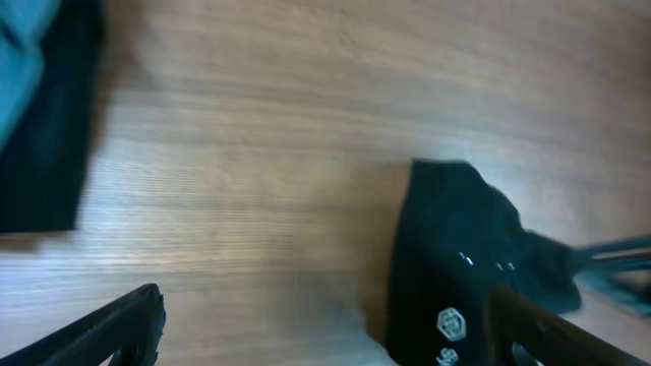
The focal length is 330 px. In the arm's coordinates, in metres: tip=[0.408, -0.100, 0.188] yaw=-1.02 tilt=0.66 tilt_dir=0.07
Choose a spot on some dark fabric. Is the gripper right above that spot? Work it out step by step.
Dark fabric: pixel (44, 154)
Spot straight below the gripper: (244, 248)
Error right in the image ≈ -0.133 m
Error up in the image ≈ 0.064 m
Image right, in the arm's axes = (cos(yaw), sin(yaw)) = (cos(-1.02), sin(-1.02)) = (0.523, -0.852)
Image up, in the arm's axes = (-sin(yaw), cos(yaw)) = (0.852, 0.523)
Move = error right × image right + error up × image up = -0.133 × (0.523, -0.852) + 0.064 × (0.852, 0.523) = (-0.015, 0.147) m
Goal = tip + move = (0.408, -0.100) + (-0.015, 0.147) = (0.393, 0.047) m
Length of the move = √((-0.015)² + 0.147²) = 0.148 m
Lined up (within 0.02 m)? 0.148 ≥ 0.02, so no
